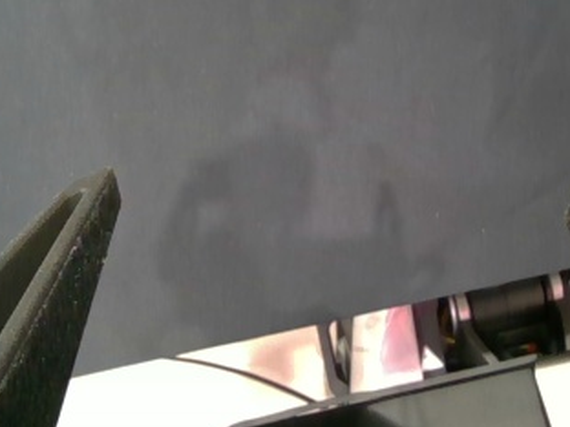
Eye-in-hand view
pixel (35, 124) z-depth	30cm
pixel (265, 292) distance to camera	33cm
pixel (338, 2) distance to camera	31cm
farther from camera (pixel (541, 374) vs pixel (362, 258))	pixel (541, 374)
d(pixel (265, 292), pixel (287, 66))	12cm
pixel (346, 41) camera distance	31cm
